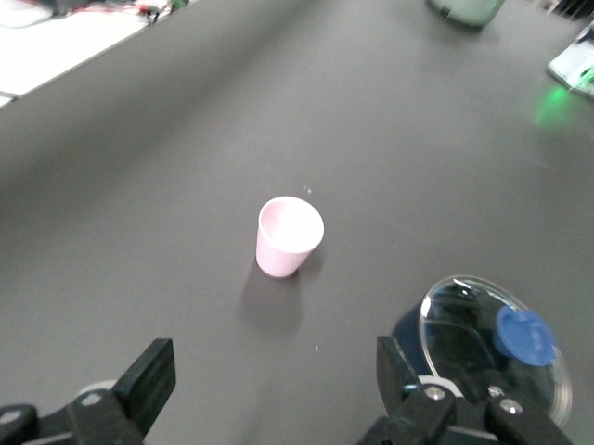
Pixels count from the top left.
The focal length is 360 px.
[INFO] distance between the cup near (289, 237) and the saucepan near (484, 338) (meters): 0.241
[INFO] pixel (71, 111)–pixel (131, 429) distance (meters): 0.574
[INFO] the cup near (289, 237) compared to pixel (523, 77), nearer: cup near (289, 237)
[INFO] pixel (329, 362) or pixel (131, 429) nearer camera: pixel (131, 429)
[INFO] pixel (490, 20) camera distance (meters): 1.187
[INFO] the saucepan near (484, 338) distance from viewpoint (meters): 0.376
